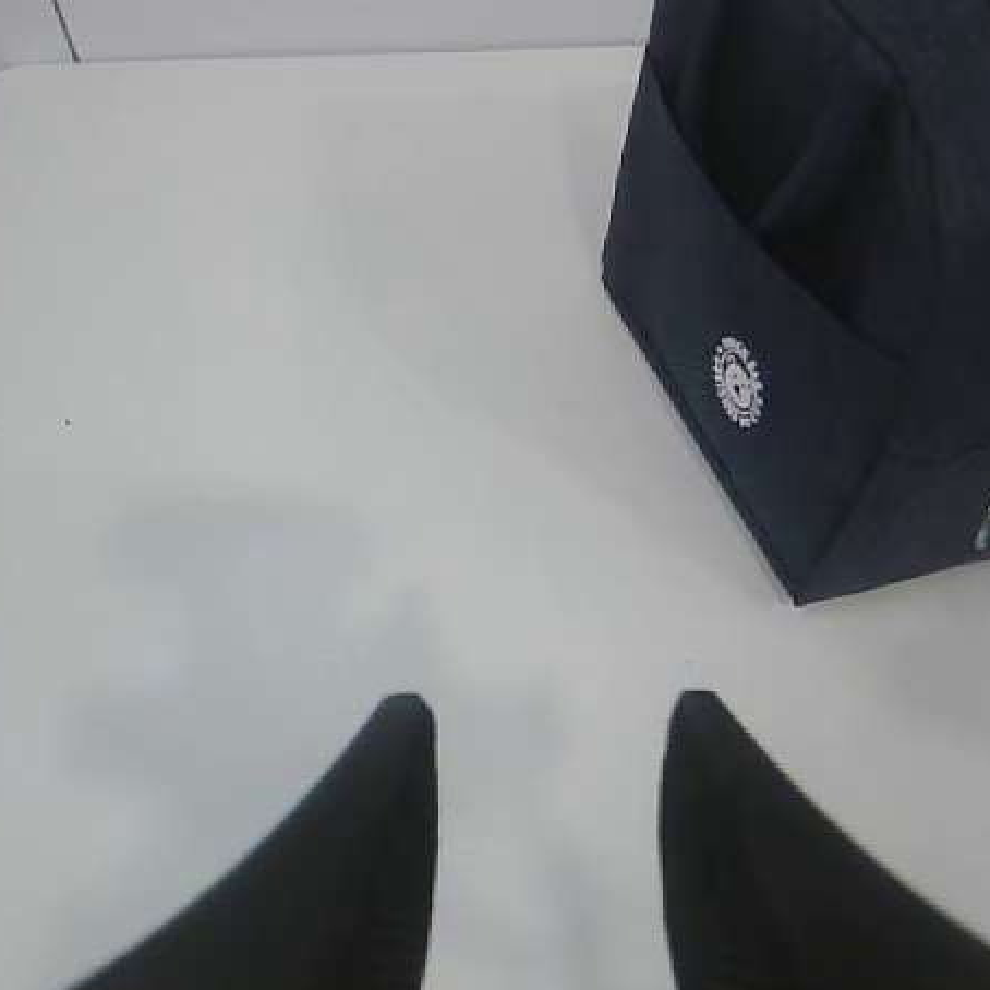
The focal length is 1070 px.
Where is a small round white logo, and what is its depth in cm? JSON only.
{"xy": [738, 380], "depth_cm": 39.9}
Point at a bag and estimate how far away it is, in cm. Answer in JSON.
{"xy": [912, 227], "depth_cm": 30.3}
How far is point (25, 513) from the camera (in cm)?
43.8
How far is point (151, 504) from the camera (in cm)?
44.0
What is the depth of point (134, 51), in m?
0.643
